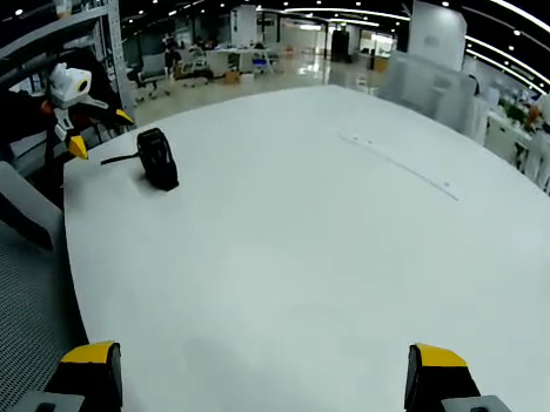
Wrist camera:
I'd like to know the distance between pixel (x=92, y=254) and the tape measure near (x=156, y=156). [centimetres] -> 18.2
From the camera's point of view, how much farther is pixel (x=98, y=177) than pixel (x=212, y=310)? [centimetres] -> 19.1
What distance separates the tape measure near (x=156, y=156) from the camera? [centimetres] -> 36.2
Figure out whether pixel (x=92, y=254) or pixel (x=455, y=208) is nearer the camera. -> pixel (x=92, y=254)
Can you tell how far pixel (x=120, y=186) is from the camera? [centimetres] -> 38.3
What is the depth value of pixel (x=185, y=52)? [centimetres] -> 402.2
How far does pixel (x=185, y=52) sit from pixel (x=120, y=186)? [centimetres] -> 496.8
